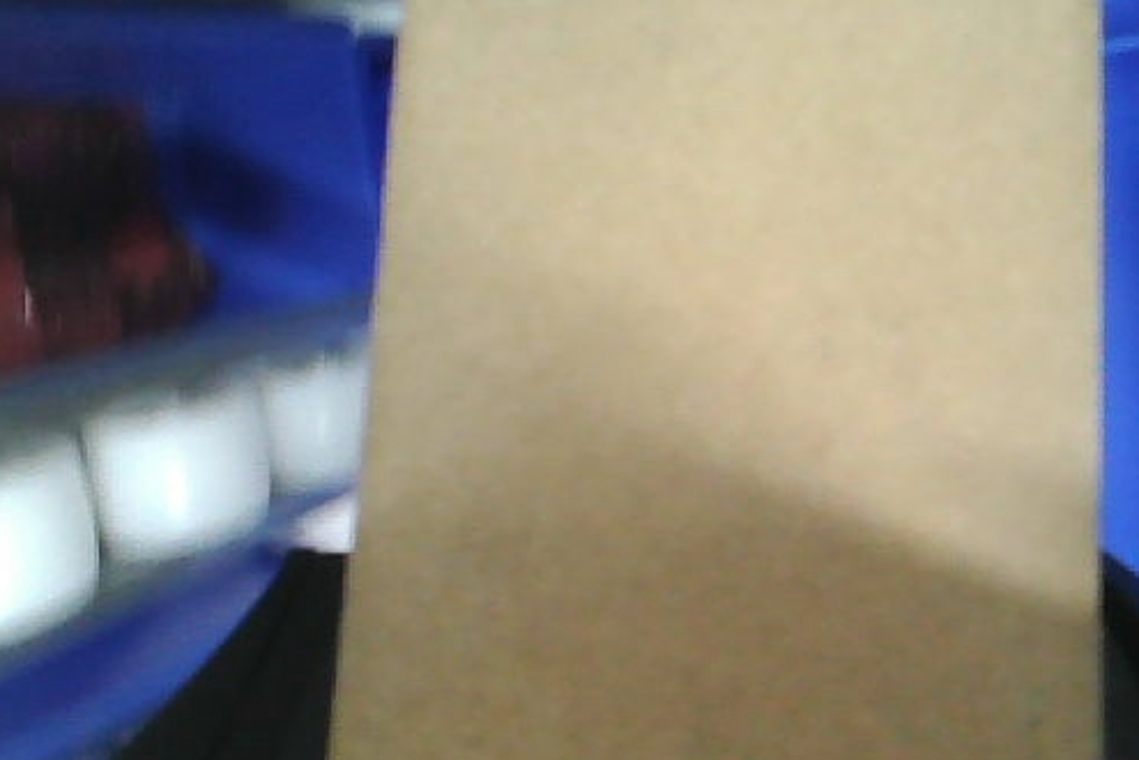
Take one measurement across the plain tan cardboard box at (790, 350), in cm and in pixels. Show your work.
Real size ~ 5.3 cm
Endpoints: (373, 350), (1098, 350)
Size in the image = 1098 - 373 = 725 px
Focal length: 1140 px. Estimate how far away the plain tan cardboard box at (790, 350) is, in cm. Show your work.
Distance from the camera = focal length * real size / size in the image = 1140 * 5.3 / 725 = 8.3 cm
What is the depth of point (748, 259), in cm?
8.1
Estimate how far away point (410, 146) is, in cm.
8.5
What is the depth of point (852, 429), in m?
0.08
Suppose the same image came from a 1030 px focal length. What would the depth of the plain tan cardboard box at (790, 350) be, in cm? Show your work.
Distance from the camera = focal length * real size / size in the image = 1030 * 5.3 / 725 = 7.5 cm
